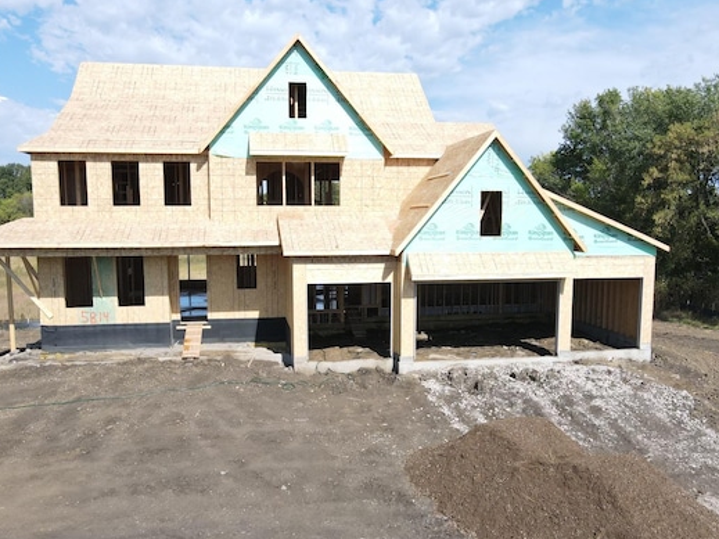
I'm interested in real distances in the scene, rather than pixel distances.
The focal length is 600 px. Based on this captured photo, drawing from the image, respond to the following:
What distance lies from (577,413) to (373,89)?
16.1 metres

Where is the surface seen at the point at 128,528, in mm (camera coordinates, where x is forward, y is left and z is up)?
(9514, 3737, -4182)

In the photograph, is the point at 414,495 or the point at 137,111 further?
the point at 137,111

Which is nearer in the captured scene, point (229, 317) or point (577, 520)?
point (577, 520)

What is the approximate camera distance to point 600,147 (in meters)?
48.1

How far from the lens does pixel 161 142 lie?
67.6 feet

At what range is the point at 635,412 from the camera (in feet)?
50.7

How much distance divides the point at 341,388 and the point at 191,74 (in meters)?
14.9

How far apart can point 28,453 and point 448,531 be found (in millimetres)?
8873

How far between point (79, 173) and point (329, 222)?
8915mm

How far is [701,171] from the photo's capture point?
29265 mm

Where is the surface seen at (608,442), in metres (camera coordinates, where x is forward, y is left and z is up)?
(13.64, -5.63, -3.92)

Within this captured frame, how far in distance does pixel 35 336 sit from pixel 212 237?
34.6 ft

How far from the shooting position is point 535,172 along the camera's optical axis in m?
62.3

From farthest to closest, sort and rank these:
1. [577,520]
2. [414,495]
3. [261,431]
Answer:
[261,431]
[414,495]
[577,520]

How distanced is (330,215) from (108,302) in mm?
8054

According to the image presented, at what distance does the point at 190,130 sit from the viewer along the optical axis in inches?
842

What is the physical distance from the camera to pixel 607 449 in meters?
13.2

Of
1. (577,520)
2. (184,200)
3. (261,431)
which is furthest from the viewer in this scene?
(184,200)

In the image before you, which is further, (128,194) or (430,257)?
(128,194)

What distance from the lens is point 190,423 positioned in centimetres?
1408

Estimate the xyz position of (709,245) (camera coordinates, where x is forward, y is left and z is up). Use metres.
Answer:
(30.34, -17.38, 1.16)

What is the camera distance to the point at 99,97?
22774mm
